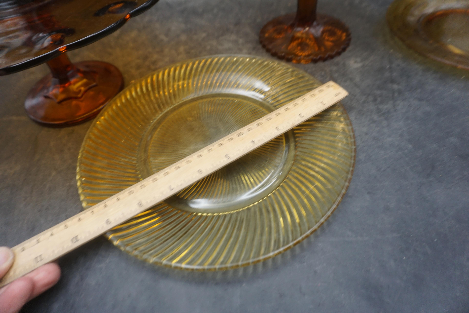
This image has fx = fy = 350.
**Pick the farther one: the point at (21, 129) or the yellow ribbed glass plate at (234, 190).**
the point at (21, 129)

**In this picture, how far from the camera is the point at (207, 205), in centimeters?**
27.8 centimeters

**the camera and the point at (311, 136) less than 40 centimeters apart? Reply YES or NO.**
YES

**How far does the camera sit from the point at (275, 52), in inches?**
16.4 inches

